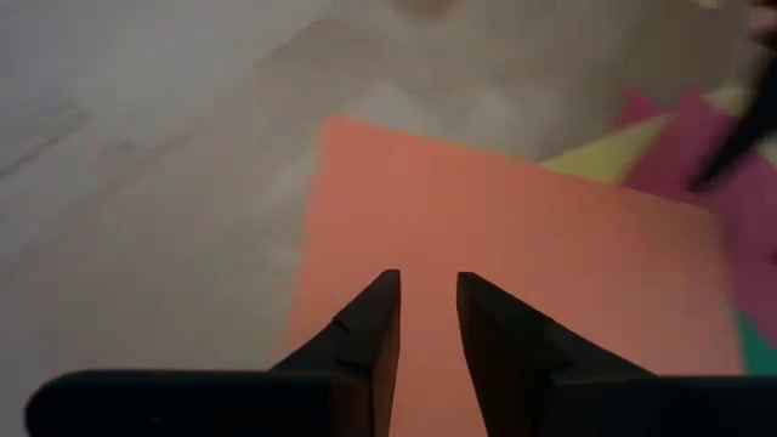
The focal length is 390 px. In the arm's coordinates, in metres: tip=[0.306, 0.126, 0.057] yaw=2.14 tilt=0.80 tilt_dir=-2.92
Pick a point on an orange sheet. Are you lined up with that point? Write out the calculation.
Orange sheet: at (430, 208)
Where the gripper would land, going straight down: (372, 319)
Offset right in the picture ≈ 0.025 m
Offset up in the picture ≈ 0.050 m
Picture right, in the arm's axes = (cos(yaw), sin(yaw)) = (cos(2.14), sin(2.14)) = (-0.539, 0.842)
Picture up, in the arm's axes = (-sin(yaw), cos(yaw)) = (-0.842, -0.539)
Move = offset right · picture right + offset up · picture up = 0.025 · (-0.539, 0.842) + 0.050 · (-0.842, -0.539) = (-0.056, -0.006) m
New position = tip + move = (0.306, 0.126) + (-0.056, -0.006) = (0.250, 0.120) m
Distance to move = √((-0.056)² + (-0.006)²) = 0.056 m
Lined up (within 0.02 m)? 0.056 ≥ 0.02, so no
